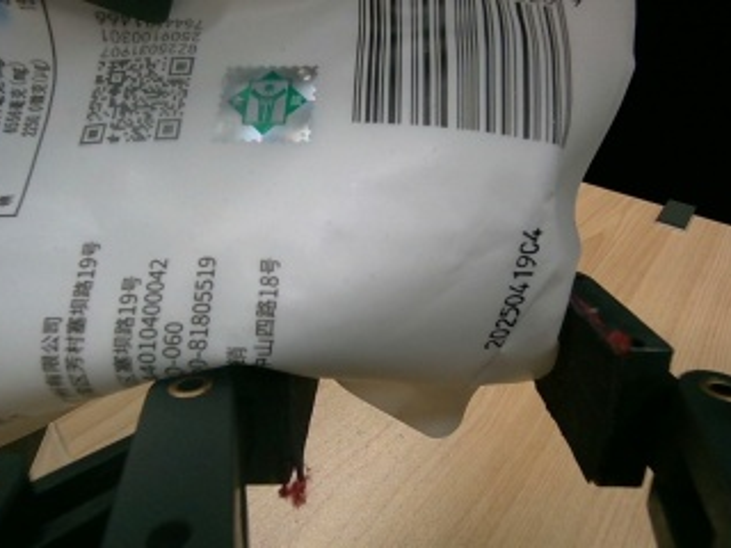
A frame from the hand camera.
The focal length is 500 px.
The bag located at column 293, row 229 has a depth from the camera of 60 millimeters.
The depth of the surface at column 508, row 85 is 62 millimeters.
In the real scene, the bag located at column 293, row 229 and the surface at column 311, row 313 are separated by 10 millimeters, point to point.
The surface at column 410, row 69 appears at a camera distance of 62 millimeters.
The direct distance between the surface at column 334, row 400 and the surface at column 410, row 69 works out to 173 millimeters.
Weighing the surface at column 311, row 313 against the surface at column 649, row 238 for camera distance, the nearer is the surface at column 311, row 313.
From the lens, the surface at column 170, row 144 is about 62 millimeters away.
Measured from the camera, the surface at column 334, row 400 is 214 millimeters away.
